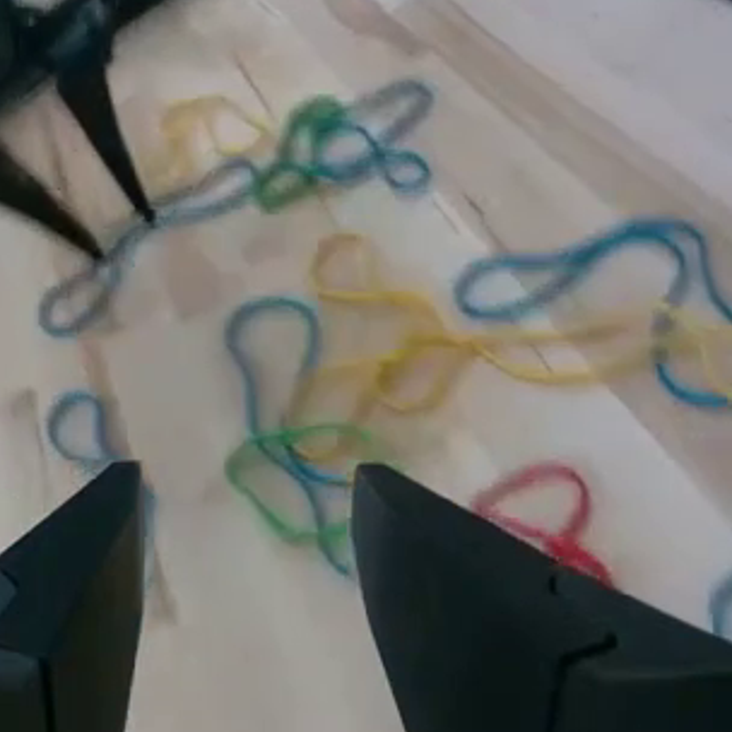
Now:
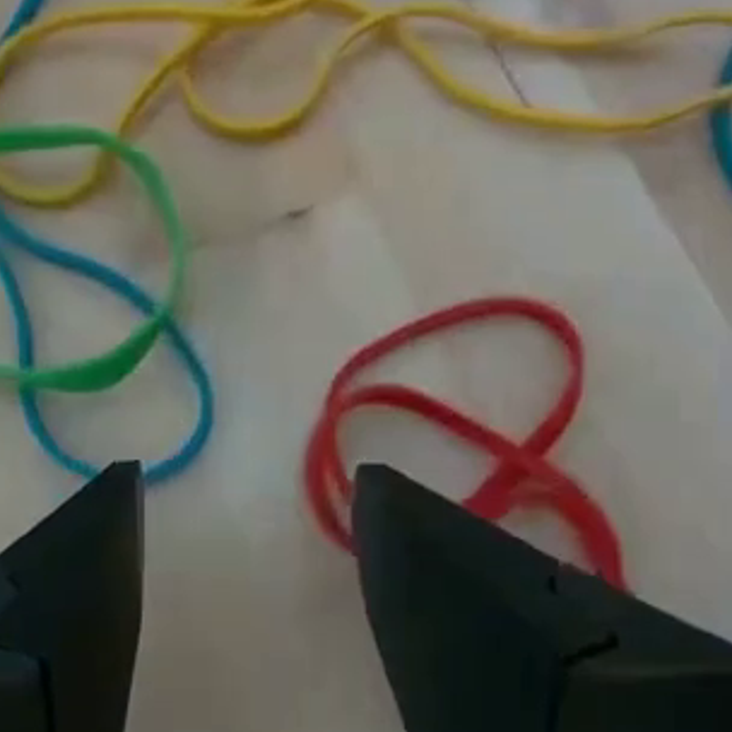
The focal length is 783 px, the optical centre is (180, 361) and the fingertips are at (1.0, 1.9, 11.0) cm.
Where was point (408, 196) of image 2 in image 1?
[492, 425]
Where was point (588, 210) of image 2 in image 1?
[588, 416]
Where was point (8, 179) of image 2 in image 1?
[303, 450]
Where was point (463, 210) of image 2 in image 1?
[521, 427]
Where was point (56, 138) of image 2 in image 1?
[321, 428]
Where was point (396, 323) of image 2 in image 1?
[490, 485]
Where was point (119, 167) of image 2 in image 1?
[352, 437]
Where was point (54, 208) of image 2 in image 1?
[324, 460]
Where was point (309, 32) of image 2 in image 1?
[434, 357]
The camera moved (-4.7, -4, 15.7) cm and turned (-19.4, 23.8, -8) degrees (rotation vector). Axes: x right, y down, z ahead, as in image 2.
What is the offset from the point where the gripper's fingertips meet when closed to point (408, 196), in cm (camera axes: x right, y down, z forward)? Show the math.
Match in image 1: (492, 425)
Lens distortion: small
Without the rotation = (492, 425) rotated by (19.4, -23.8, 8) degrees = (160, 176)
Disparity in x = 160 - 408 = -248 px
Pixels from centre = 160 - 180 = -20 px
Depth = (focal length × move right - pixels from centre × move ahead) / disparity = (783 × (-4.7) - (-20) × 15.7) / (-248) = (-3680.1 - (-314)) / (-248) = -3366.1 / (-248) = 13.6 cm
Right of the camera = (x - centre x) × depth / focal length = (408 - 180) × 13.6 / 783 = 4.0 cm
Down from the camera = (y - centre y) × depth / focal length = (196 - 361) × 13.6 / 783 = -2.9 cm
Offset = (right, down, depth) - fingertips = (4.0, -2.9, 13.6) - (1.0, 1.9, 11.0) = (3.0, -4.8, 2.6) cm
If I closed now, would that point be between the fingertips? no
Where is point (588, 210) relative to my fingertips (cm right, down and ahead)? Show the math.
Match in image 1: (588, 416)
Lens distortion: small
Without the rotation = (588, 416) rotated by (19.4, -23.8, 8) degrees = (242, 182)
Disparity in x = 242 - 588 = -346 px
Pixels from centre = 242 - 180 = 62 px
Depth = (focal length × move right - pixels from centre × move ahead) / disparity = (783 × (-4.7) - 62 × 15.7) / (-346) = (-3680.1 - 973.4) / (-346) = -4653.5 / (-346) = 13.4 cm
Right of the camera = (x - centre x) × depth / focal length = (588 - 180) × 13.4 / 783 = 7.0 cm
Down from the camera = (y - centre y) × depth / focal length = (210 - 361) × 13.4 / 783 = -2.6 cm
Offset = (right, down, depth) - fingertips = (7.0, -2.6, 13.4) - (1.0, 1.9, 11.0) = (6.0, -4.5, 2.4) cm
If I closed now, would that point be between the fingertips? no
